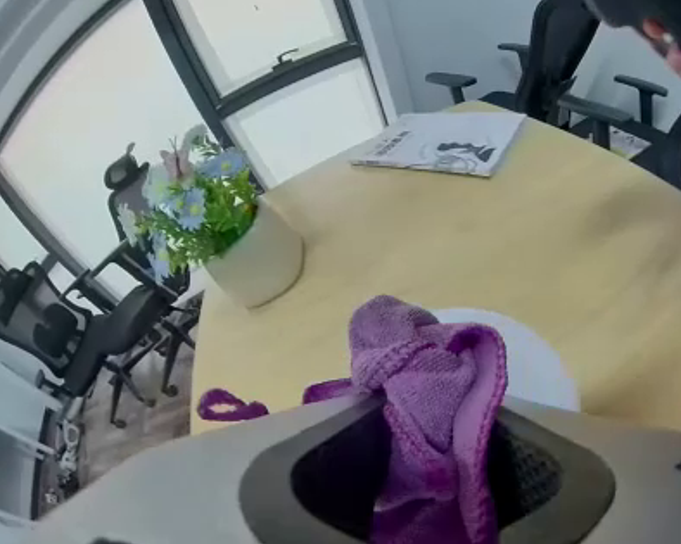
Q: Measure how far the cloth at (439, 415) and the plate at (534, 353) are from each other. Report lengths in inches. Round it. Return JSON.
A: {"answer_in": 5}
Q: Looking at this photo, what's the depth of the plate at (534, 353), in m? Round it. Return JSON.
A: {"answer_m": 0.13}
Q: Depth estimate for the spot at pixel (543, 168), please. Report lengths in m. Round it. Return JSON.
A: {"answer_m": 0.24}
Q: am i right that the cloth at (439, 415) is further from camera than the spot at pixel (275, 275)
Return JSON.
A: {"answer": false}
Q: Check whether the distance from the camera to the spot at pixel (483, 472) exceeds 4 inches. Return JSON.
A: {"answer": false}
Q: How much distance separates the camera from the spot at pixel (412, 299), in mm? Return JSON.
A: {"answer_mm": 223}
